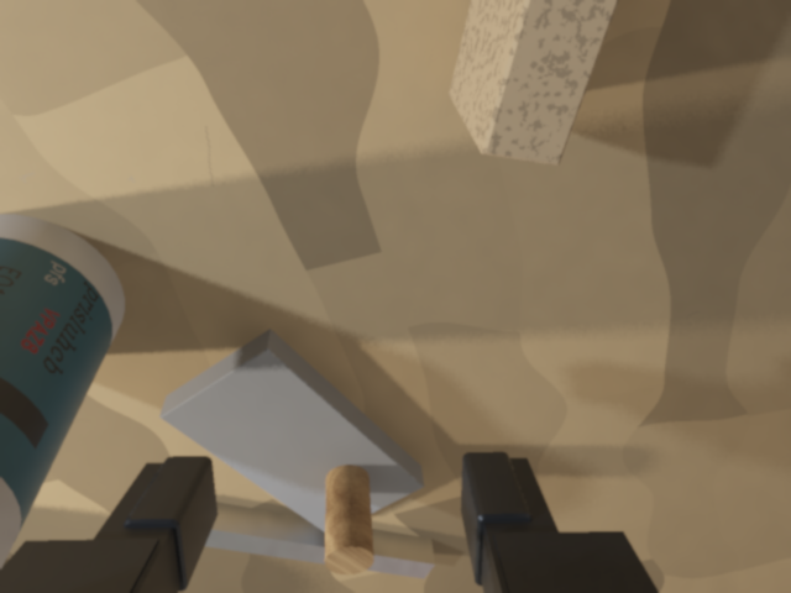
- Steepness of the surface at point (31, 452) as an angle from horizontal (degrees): 90
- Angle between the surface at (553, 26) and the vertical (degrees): 90
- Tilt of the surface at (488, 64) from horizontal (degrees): 90
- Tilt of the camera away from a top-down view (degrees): 35
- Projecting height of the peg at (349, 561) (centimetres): 3.9
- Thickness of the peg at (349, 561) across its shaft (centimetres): 2.0
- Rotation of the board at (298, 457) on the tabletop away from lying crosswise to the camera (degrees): 55
